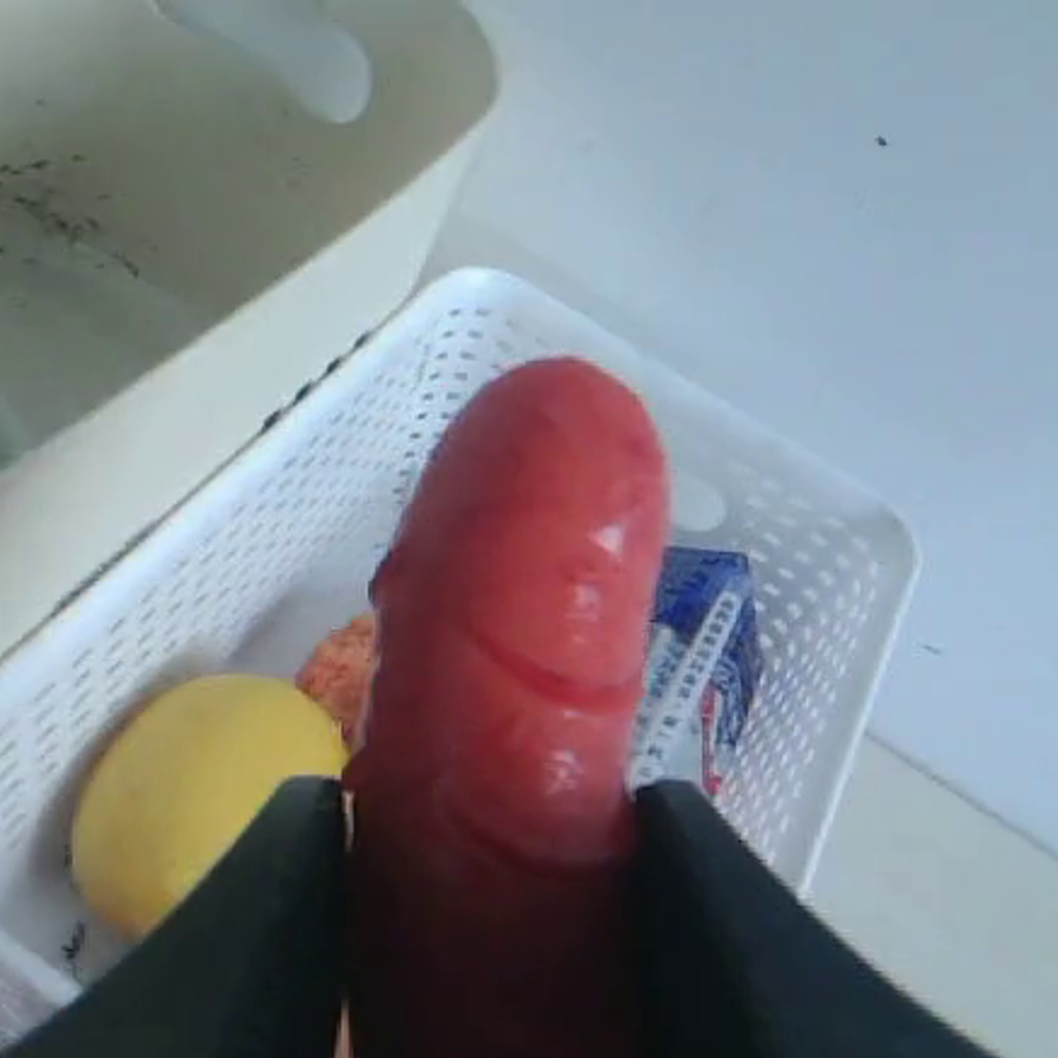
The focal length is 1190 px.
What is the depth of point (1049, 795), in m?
0.36
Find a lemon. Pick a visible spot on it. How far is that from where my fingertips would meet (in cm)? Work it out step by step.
Where the fingertips would meet: pixel (497, 868), depth ≈ 12.0 cm
Lemon: pixel (197, 790), depth ≈ 24.4 cm
Ahead = object depth - fingertip depth = 24.4 - 12.0 = 12.4 cm
Right of the fingertips ≈ -5.9 cm
Down from the fingertips ≈ 1.9 cm
Total distance = √(ahead² + right² + down²) = √(12.4² + (-5.9)² + 1.9²) = 13.9 cm
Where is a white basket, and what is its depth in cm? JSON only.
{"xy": [851, 562], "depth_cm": 31.7}
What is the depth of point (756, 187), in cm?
29.6
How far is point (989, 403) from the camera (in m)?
0.30
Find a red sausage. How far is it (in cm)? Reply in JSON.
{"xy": [521, 700], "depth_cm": 10.0}
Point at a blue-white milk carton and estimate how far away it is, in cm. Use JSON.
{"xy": [708, 635], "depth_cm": 30.4}
